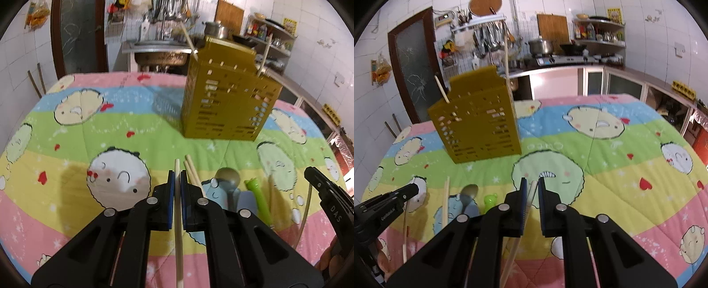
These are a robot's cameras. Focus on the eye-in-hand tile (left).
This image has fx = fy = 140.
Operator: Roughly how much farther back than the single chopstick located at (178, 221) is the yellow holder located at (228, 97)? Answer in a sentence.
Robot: The yellow holder located at (228, 97) is farther from the camera than the single chopstick located at (178, 221) by 8.3cm.
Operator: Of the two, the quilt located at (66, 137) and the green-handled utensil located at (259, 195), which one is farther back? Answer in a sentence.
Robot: Ranking the quilt located at (66, 137) and the green-handled utensil located at (259, 195) by depth, the farther comes out as the quilt.
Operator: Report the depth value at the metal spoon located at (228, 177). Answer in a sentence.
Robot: From the lens, the metal spoon located at (228, 177) is about 18.6cm away.
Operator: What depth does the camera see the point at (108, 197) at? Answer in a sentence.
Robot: In this image, the depth of the point at (108, 197) is roughly 14.9cm.
